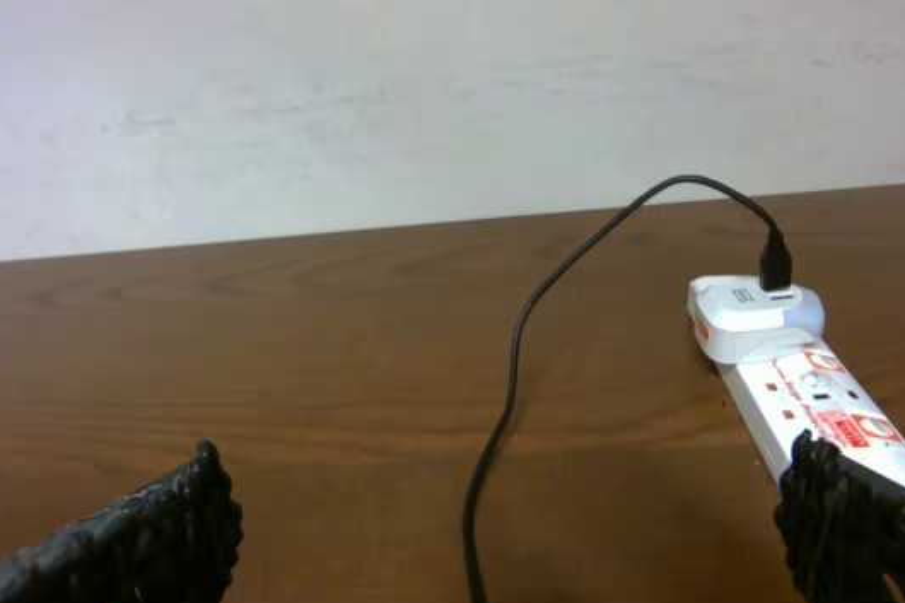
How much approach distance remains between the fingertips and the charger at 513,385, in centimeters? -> 23.9
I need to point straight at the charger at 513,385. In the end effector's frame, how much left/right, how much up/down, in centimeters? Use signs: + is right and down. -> (0.8, 12.8)
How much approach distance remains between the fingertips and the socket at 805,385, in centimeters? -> 19.1
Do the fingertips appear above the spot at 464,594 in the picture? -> yes
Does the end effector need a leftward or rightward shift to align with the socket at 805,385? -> right
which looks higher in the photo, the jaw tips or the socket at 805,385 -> the socket at 805,385
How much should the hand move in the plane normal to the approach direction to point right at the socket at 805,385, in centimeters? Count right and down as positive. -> (17.0, 9.8)
